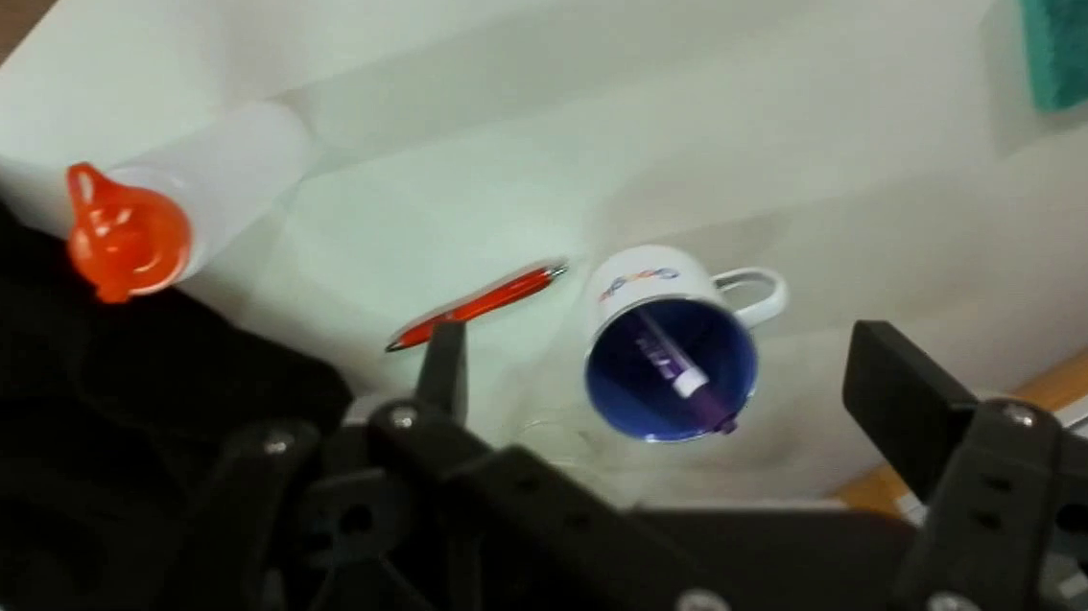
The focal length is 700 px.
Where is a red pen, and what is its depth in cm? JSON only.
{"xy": [519, 286], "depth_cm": 45.7}
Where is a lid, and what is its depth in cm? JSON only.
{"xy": [130, 235], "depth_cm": 27.0}
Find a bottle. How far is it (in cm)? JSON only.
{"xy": [174, 201], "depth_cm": 28.3}
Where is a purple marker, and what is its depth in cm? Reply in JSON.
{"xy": [681, 372], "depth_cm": 40.9}
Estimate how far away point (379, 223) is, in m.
0.456
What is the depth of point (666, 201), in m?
0.444
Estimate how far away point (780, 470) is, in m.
0.537
